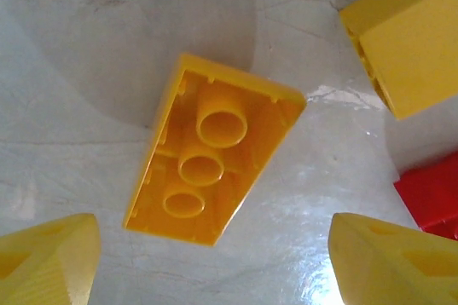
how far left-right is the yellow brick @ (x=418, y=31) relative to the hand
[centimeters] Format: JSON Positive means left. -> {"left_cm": -4.7}
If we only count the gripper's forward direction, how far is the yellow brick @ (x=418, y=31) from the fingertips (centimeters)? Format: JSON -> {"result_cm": 0.9}
